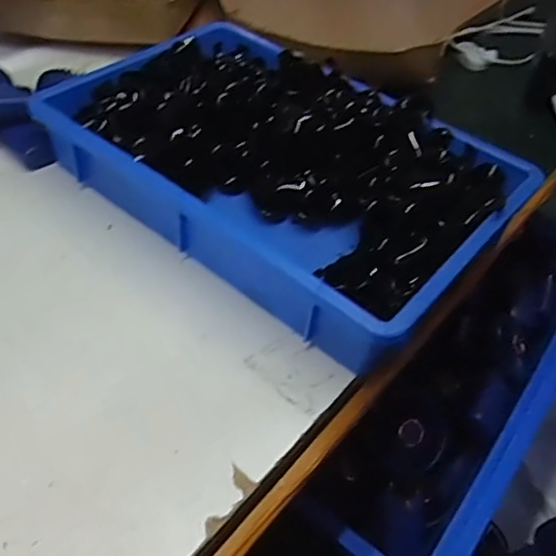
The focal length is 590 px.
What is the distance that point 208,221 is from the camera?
499 mm

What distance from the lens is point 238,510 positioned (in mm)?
405

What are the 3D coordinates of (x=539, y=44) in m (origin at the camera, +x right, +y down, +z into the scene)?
(0.434, -0.387, 1.017)

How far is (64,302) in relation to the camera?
1.695 ft

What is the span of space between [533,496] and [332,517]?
642 millimetres

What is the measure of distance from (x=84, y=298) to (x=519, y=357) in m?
0.560

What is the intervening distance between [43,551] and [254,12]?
0.963 meters

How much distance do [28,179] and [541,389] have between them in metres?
0.615

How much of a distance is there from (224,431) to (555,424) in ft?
3.112

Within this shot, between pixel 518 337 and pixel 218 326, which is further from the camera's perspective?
pixel 518 337

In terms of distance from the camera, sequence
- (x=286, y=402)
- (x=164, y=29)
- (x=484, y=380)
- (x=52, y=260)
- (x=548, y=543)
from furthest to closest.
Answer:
(x=548, y=543), (x=164, y=29), (x=484, y=380), (x=52, y=260), (x=286, y=402)

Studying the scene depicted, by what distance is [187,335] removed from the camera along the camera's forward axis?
0.500 metres

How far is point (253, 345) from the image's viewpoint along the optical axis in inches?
19.61

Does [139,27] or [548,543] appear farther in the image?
[548,543]

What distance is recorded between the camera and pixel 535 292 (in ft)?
2.828

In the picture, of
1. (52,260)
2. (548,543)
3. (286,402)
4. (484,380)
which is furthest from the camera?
(548,543)

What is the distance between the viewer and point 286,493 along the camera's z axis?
438mm

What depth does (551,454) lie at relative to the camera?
3.683ft

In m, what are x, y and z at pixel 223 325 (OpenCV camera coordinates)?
(-0.047, 0.041, 0.511)

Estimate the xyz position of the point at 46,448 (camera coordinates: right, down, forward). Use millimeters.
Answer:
(-166, 123, 419)

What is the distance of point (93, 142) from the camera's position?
558mm

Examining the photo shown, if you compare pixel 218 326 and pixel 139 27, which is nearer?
pixel 218 326

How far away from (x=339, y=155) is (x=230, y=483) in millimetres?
356
